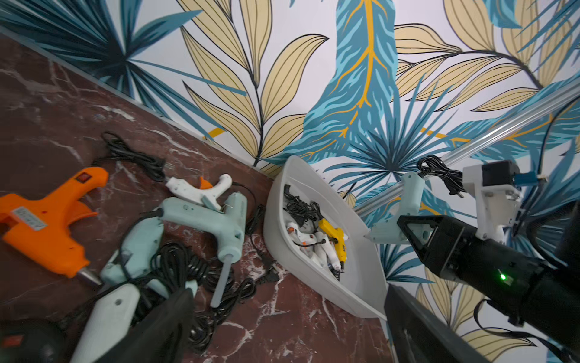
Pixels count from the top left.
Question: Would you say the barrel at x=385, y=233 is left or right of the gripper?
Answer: My answer: right.

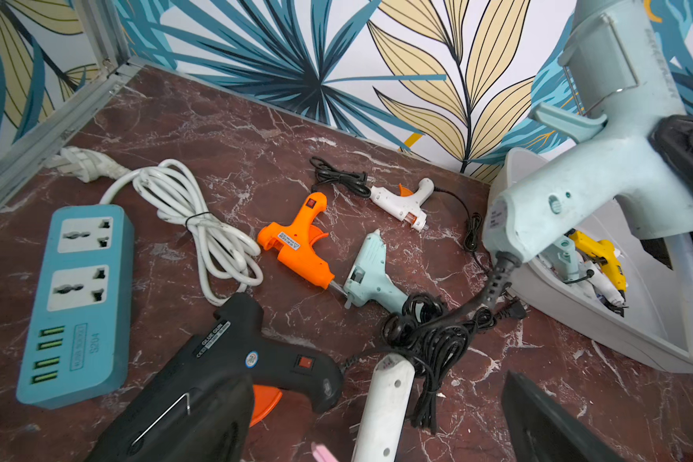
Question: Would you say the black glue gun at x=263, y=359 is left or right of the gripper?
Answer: My answer: left.

